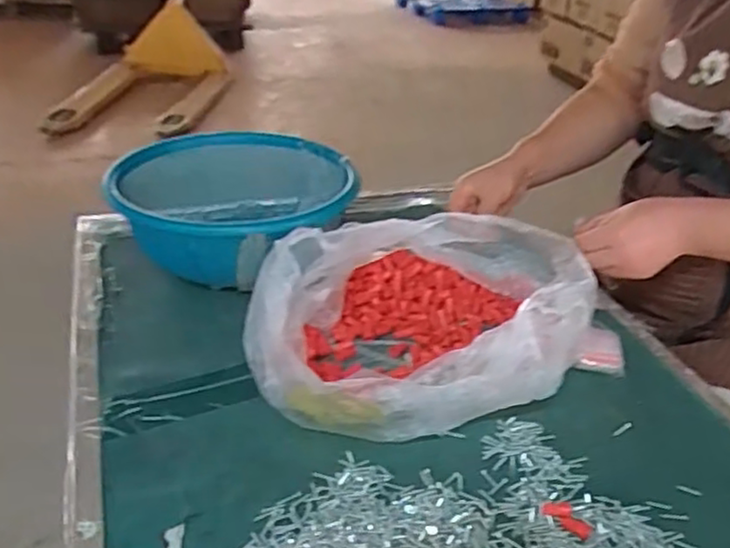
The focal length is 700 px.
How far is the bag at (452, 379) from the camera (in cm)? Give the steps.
Endpoints: (242, 344), (596, 304)
Physical size: about 37.5 cm
Size in the image = sqrt((596 - 242)^2 + (344 - 304)^2) = 356 px
Distance = focal length * physical size / size in the image = 700 * 37.5 / 356 = 73.7 cm
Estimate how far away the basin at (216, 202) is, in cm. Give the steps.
Endpoints: (102, 192), (359, 192)
Physical size: about 33.0 cm
Size in the image = 359 - 102 = 257 px
Distance = focal length * physical size / size in the image = 700 * 33.0 / 257 = 89.9 cm
